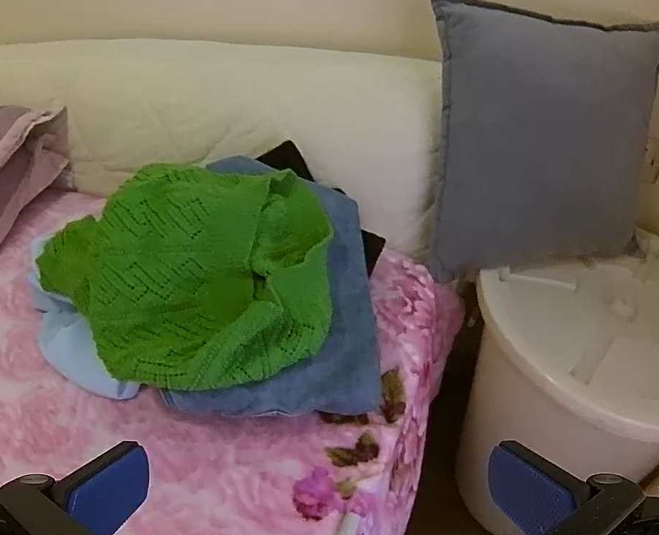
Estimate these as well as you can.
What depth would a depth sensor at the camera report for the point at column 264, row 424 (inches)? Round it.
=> 23 inches
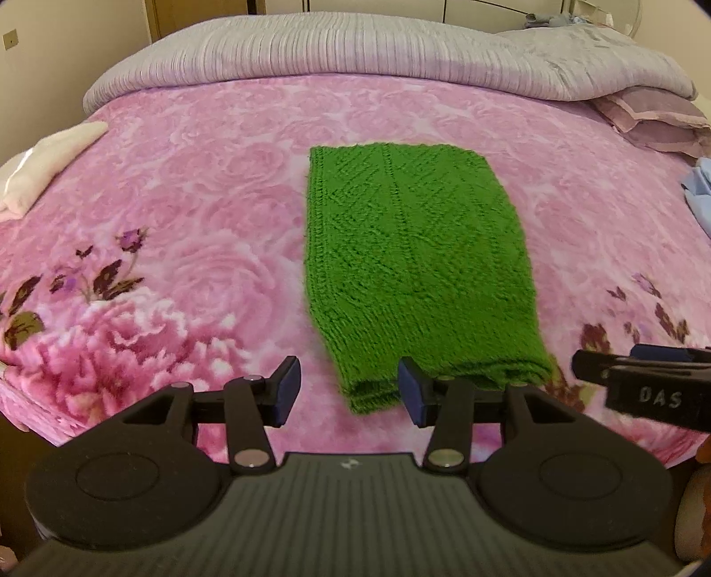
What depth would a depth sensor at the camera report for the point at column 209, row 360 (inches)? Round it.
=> 9 inches
